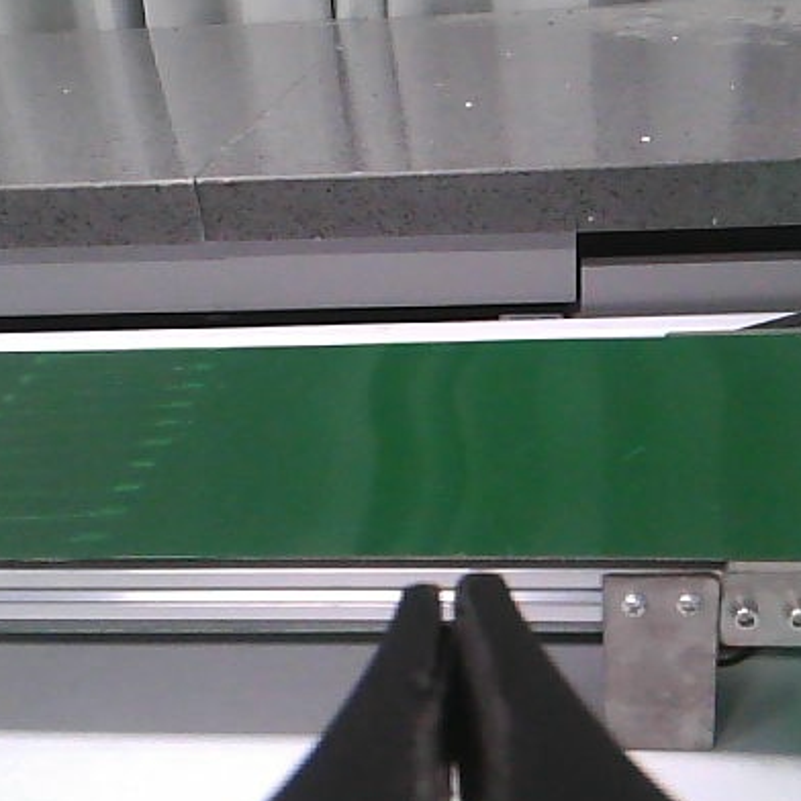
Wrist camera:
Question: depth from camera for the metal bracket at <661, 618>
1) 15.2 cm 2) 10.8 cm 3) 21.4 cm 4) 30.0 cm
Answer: 4

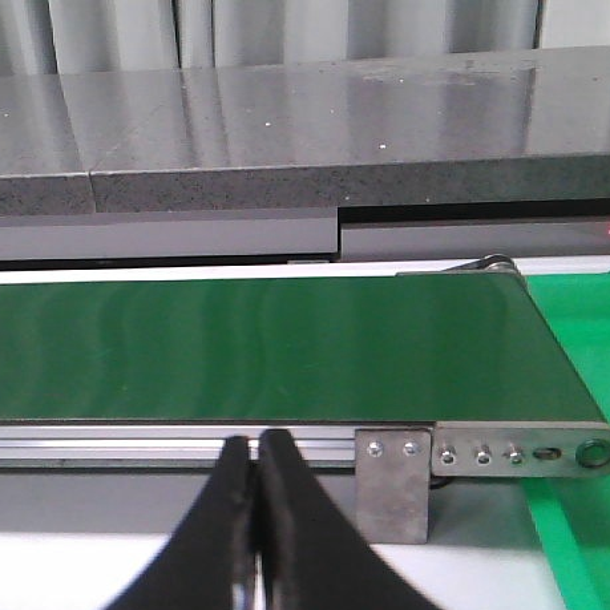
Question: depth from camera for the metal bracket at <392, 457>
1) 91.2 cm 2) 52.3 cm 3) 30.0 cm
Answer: 3

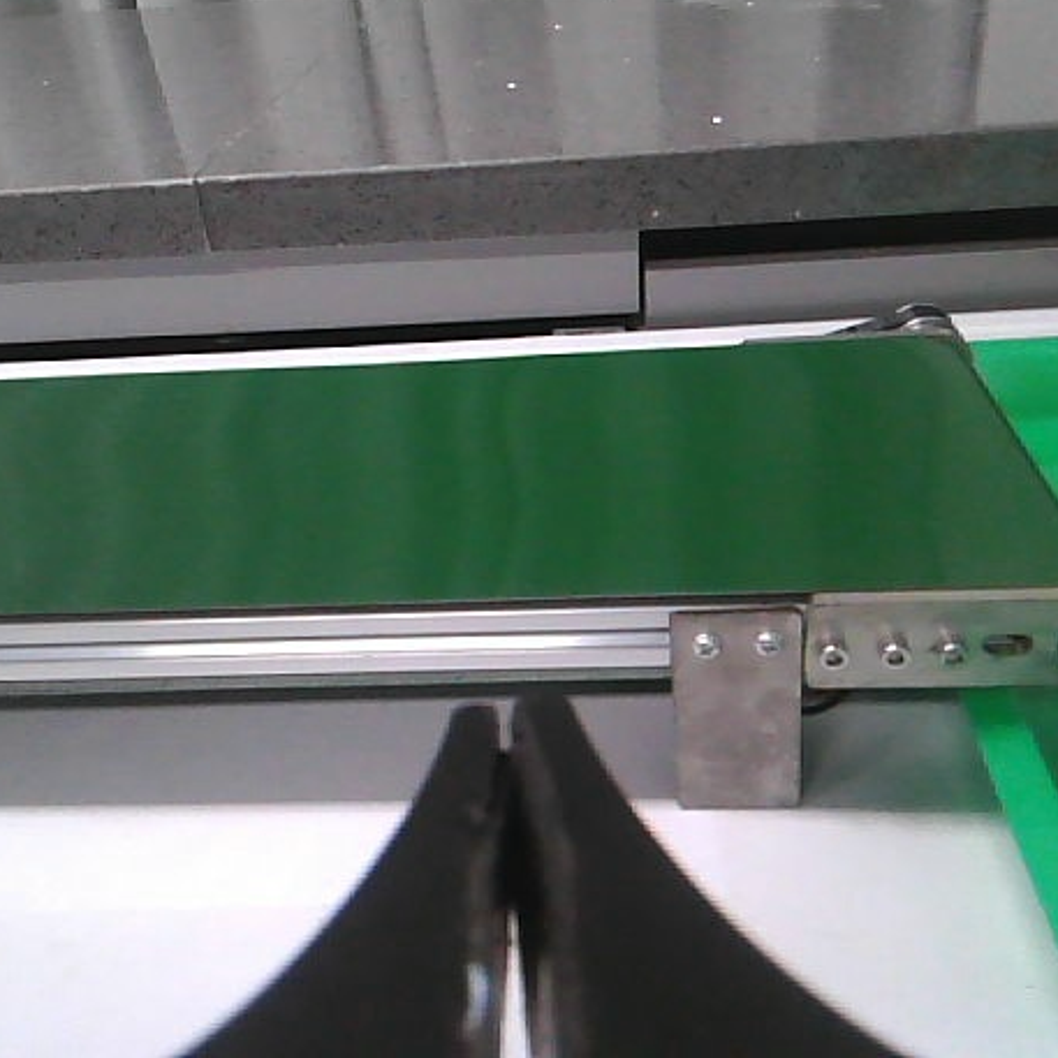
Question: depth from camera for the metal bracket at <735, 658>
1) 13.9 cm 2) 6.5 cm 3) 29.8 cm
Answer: 3

